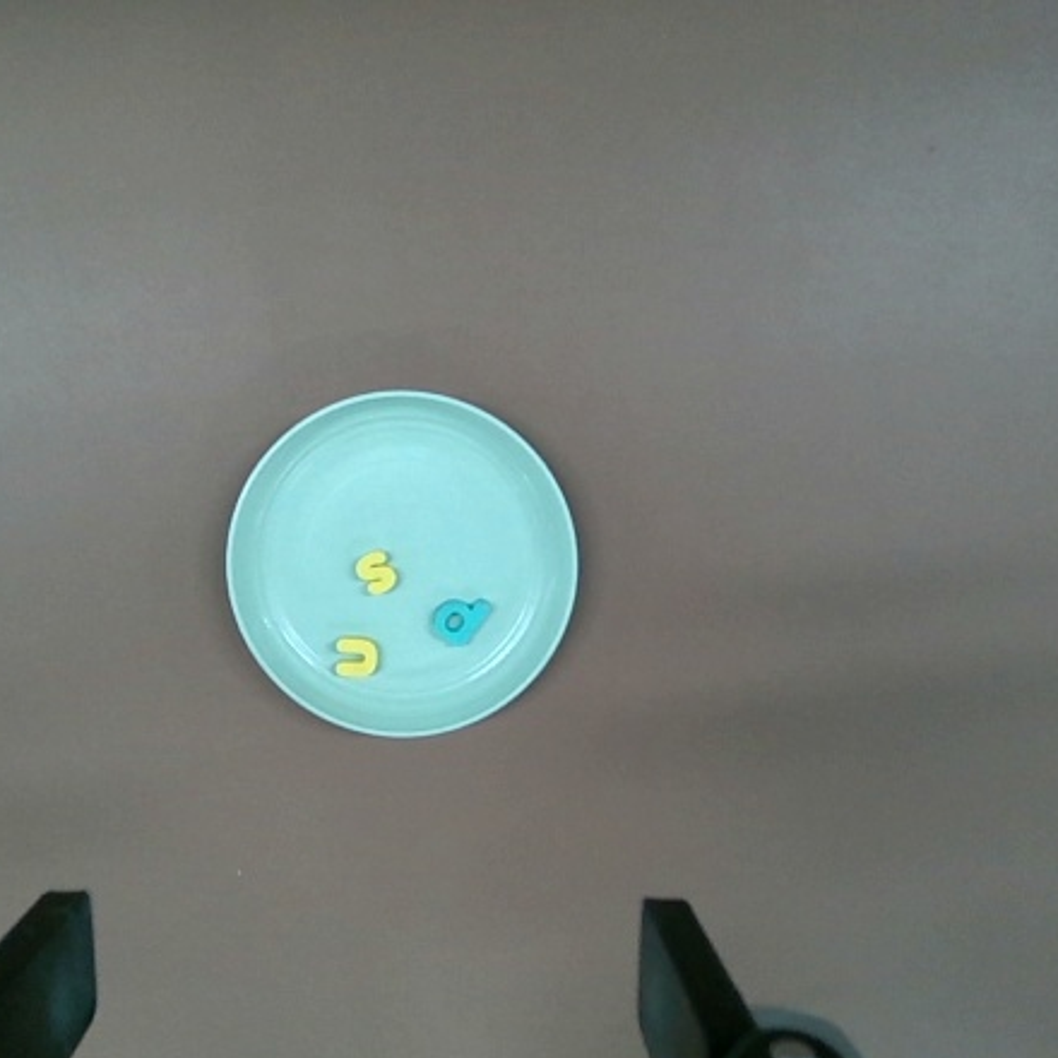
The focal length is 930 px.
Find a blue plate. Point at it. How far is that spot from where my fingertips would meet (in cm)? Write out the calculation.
Where the fingertips would meet: at (375, 919), depth ≈ 16.4 cm
Blue plate: at (417, 479), depth ≈ 53.8 cm
Ahead = object depth - fingertip depth = 53.8 - 16.4 = 37.4 cm
Right of the fingertips ≈ 0.0 cm
Down from the fingertips ≈ -11.8 cm
Total distance = sqrt(ahead^2 + right^2 + down^2) = sqrt(37.4^2 + 0.0^2 + (-11.8)^2) = 39.2 cm
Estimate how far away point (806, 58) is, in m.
0.503
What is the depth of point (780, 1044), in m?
0.105
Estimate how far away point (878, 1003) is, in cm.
59.9
